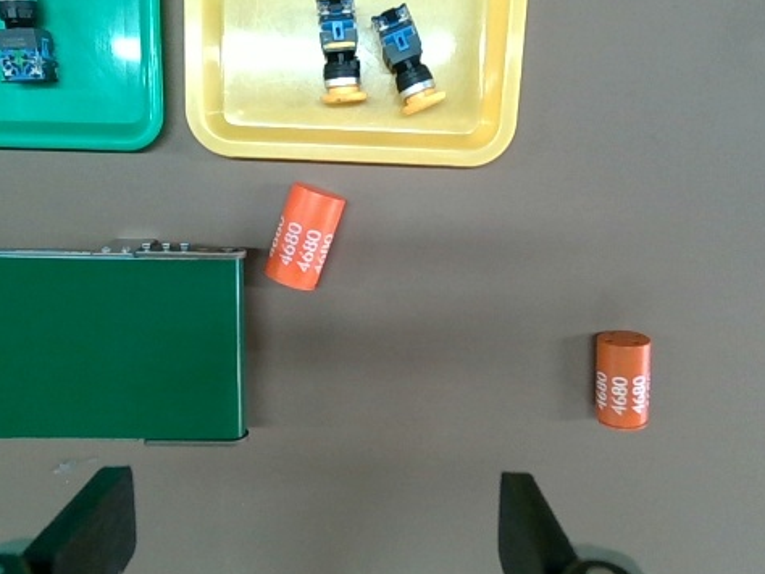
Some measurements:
[INFO] the orange cylinder located at x=623, y=350 distance from lens: 21.4 inches
[INFO] longest extent of the orange cylinder located at x=623, y=350: 3.4 inches
[INFO] the orange cylinder located at x=623, y=350 est. width: 1.7 inches
